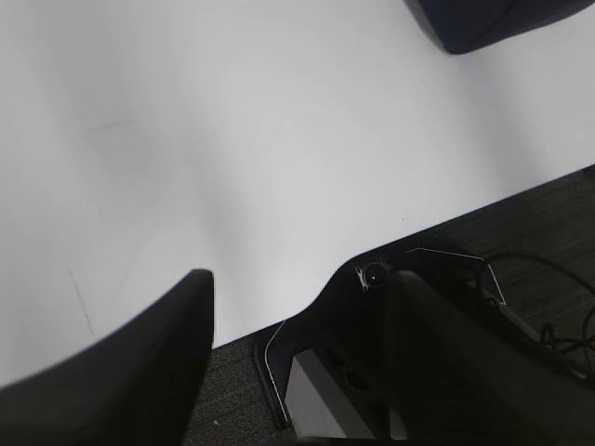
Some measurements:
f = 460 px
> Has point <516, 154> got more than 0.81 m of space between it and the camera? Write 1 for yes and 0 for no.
0
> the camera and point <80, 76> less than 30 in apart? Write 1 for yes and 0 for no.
1
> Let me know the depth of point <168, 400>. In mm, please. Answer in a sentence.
The depth of point <168, 400> is 83 mm.
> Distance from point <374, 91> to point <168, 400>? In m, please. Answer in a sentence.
In the real scene, point <168, 400> and point <374, 91> are separated by 0.351 m, point to point.
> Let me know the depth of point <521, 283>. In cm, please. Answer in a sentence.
The distance between the lens and point <521, 283> is 116.4 cm.
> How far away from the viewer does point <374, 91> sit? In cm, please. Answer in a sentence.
Point <374, 91> has a depth from the camera of 39.4 cm.
